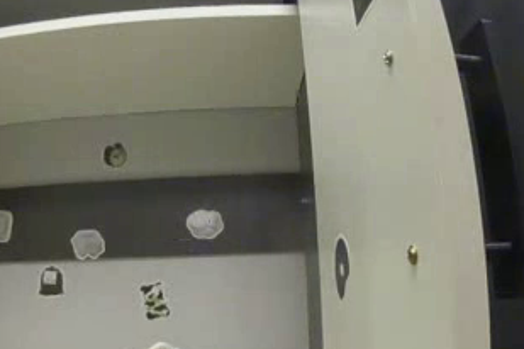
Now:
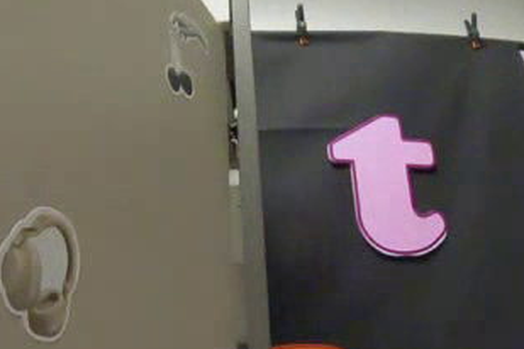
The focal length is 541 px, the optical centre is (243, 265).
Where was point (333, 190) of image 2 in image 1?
hidden
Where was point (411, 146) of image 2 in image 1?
hidden
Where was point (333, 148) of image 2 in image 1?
hidden
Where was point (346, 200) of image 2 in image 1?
hidden
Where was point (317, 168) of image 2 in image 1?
hidden
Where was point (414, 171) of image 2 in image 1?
hidden
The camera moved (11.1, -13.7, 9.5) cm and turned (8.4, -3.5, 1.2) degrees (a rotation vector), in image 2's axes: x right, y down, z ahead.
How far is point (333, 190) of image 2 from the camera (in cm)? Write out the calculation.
Match in image 1: hidden, so can't triangulate
Depth by eye ≈ 88.1 cm
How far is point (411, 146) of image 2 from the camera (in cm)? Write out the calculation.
Match in image 1: hidden, so can't triangulate
Depth by eye ≈ 88.9 cm
